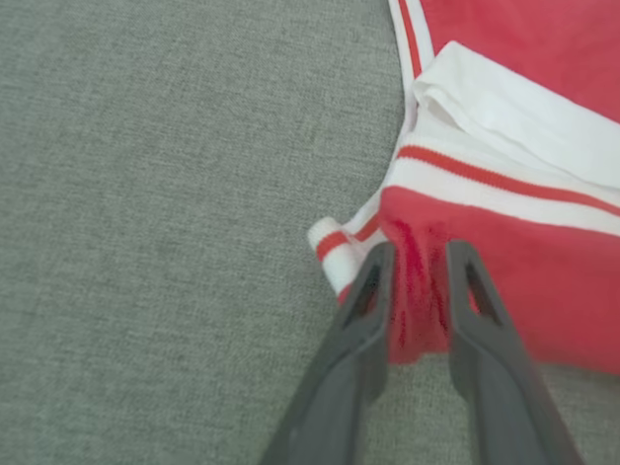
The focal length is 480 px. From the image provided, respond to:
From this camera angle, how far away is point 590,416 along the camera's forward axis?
0.128 metres

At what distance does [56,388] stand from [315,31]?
6.09 inches

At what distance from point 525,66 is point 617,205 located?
0.078 meters

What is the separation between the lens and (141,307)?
0.145 meters

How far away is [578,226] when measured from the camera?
0.484ft

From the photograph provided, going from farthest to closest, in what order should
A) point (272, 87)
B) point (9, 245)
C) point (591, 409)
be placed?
point (272, 87)
point (9, 245)
point (591, 409)

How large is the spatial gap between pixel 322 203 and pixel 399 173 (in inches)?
1.10

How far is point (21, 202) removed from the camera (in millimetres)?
157

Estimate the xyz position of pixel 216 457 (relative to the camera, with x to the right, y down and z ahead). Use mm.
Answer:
(-24, 59, 130)

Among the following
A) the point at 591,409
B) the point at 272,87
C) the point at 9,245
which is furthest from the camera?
the point at 272,87

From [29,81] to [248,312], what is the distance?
4.30 inches

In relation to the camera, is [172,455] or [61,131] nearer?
[172,455]

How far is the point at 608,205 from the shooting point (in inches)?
6.06

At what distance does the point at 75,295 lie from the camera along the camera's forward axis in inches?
5.74

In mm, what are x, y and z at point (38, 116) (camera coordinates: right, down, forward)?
(-85, -37, 172)

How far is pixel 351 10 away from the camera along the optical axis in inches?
8.34

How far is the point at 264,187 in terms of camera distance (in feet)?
0.538

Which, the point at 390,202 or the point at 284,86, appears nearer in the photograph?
the point at 390,202

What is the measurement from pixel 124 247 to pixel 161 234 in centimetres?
1.0

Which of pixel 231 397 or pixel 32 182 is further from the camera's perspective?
pixel 32 182

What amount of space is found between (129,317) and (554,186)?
14.0 cm

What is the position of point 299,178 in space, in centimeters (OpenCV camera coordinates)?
(-0.3, -1.8, 16.6)

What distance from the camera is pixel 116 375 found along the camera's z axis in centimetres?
13.8
